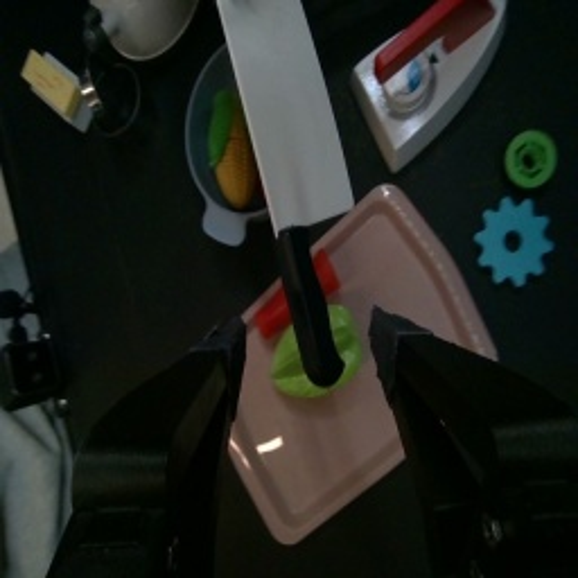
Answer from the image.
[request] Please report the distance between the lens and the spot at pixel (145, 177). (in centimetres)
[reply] roughly 37.6 centimetres
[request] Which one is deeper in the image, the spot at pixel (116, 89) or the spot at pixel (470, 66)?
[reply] the spot at pixel (116, 89)
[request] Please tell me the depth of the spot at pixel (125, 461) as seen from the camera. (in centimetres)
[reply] roughly 7.1 centimetres
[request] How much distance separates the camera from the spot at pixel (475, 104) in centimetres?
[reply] roughly 28.4 centimetres
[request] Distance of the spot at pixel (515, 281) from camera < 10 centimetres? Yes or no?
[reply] no
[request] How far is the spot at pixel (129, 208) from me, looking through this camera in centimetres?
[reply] roughly 37.8 centimetres
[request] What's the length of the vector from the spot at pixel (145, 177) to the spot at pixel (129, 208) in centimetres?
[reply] roughly 3.1 centimetres
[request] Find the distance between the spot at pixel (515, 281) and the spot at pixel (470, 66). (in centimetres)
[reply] roughly 12.6 centimetres
